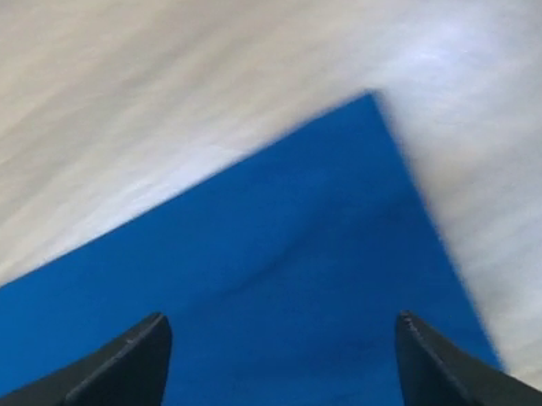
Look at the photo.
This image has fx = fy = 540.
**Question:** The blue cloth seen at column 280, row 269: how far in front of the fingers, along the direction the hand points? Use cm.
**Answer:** approximately 6.8 cm

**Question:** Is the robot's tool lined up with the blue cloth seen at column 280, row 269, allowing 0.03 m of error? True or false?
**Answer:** false

